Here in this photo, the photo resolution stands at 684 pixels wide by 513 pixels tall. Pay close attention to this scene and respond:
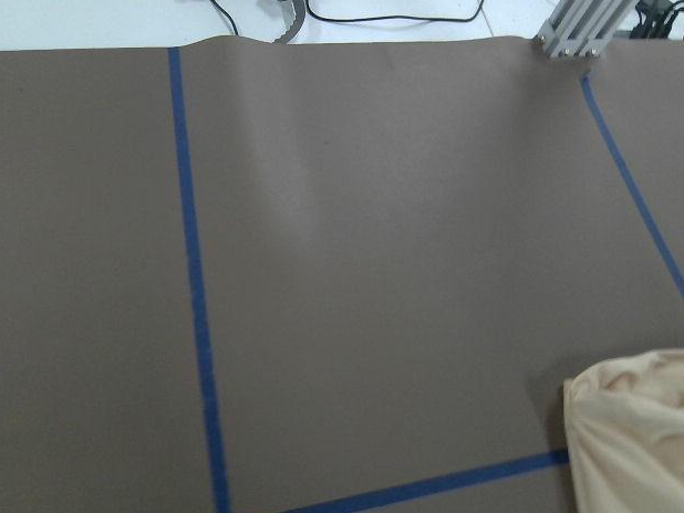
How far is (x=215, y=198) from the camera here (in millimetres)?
408

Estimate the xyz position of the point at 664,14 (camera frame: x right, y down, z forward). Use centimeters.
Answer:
(43.1, -32.3, 68.5)

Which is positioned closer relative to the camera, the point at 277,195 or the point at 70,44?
the point at 277,195

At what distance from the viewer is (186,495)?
31.6 centimetres

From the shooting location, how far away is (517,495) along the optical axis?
13.54 inches

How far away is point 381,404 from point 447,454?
0.056 m

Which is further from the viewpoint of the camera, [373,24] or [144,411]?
[373,24]

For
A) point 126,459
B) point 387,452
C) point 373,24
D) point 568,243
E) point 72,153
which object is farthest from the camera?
point 373,24

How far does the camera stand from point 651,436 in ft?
1.211

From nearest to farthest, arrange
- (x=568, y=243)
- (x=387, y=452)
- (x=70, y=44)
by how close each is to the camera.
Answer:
1. (x=387, y=452)
2. (x=568, y=243)
3. (x=70, y=44)

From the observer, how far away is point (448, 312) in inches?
15.56

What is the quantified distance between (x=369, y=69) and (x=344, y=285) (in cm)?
22.5

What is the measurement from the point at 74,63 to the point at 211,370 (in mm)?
296

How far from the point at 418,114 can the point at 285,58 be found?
13.5 centimetres

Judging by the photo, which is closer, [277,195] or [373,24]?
[277,195]

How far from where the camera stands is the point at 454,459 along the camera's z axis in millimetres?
348

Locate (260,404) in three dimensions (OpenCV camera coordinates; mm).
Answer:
(-55, 99, 346)

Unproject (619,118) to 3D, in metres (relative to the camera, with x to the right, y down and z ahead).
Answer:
(0.277, -0.138, 0.514)

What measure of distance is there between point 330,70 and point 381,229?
171 mm

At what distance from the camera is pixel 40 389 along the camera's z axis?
0.329 m

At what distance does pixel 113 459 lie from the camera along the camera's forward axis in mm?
319

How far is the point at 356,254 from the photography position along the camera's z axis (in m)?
0.405

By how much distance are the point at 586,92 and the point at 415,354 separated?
1.115 feet
